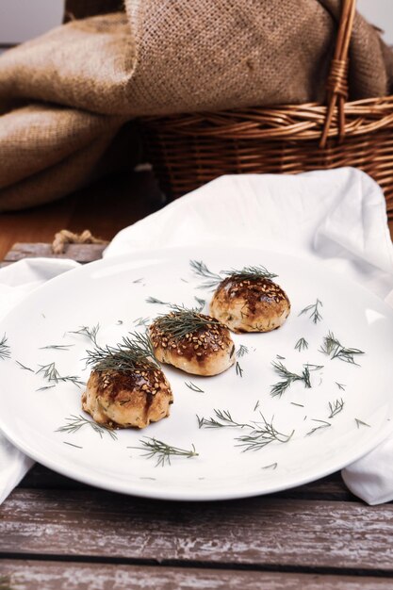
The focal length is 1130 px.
Could you work out the distance between the twine cord @ (73, 239) and the golden brown bread roll @ (126, 385) (centimeters)? -> 37.0
Which is closer to the camera if you compare the golden brown bread roll @ (126, 385) and the twine cord? -> golden brown bread roll
Camera-wise, point (238, 167) or point (250, 293), which is closer? -> point (250, 293)
Would point (185, 406) be farther from the viewpoint than point (221, 97)? (Y/N) -> N.
Calculate the distance from point (185, 406) to point (221, 97). [centimeters] -> 39.8
Checking: how far is point (238, 167) from point (250, 293) (centimeters)? -> 29.2
